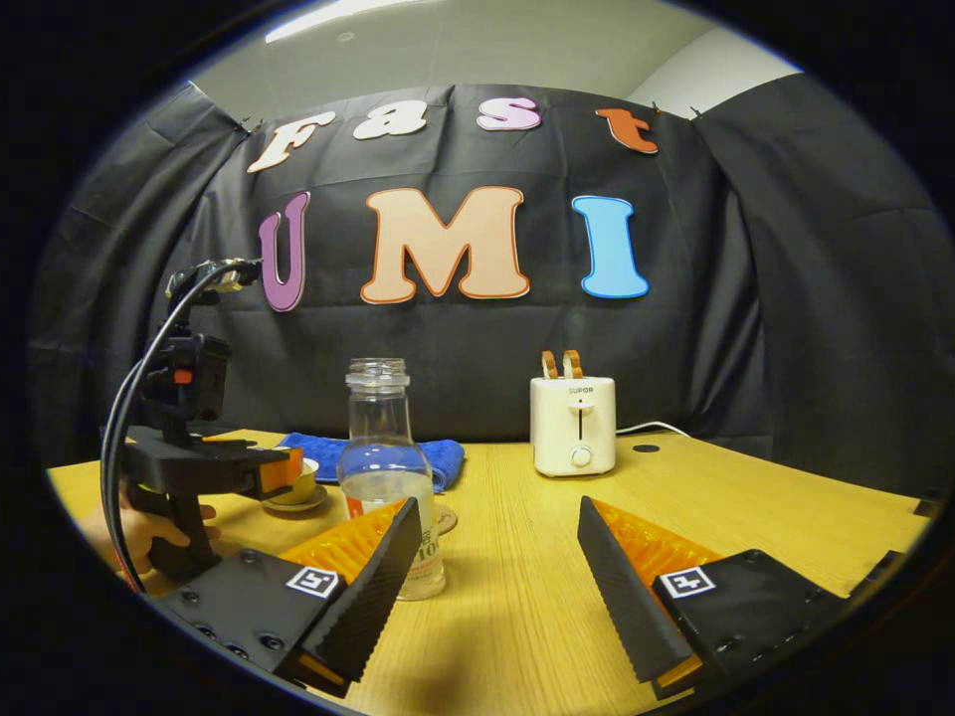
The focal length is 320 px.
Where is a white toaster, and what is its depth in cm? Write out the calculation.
Pixel: (570, 399)
Edges: (530, 414), (615, 414)
Apparent size = 615 − 530 = 85 px
Physical size ≈ 12.9 cm
Distance from the camera = focal length × physical size / apparent size = 320 × 12.9 / 85 = 48.6 cm
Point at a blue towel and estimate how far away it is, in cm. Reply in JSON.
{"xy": [323, 448], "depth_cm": 49.2}
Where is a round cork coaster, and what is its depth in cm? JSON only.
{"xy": [447, 518], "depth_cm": 33.4}
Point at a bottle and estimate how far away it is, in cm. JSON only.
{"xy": [385, 468], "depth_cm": 16.6}
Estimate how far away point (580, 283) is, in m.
0.68
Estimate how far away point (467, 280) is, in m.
0.66
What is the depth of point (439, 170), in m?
0.66
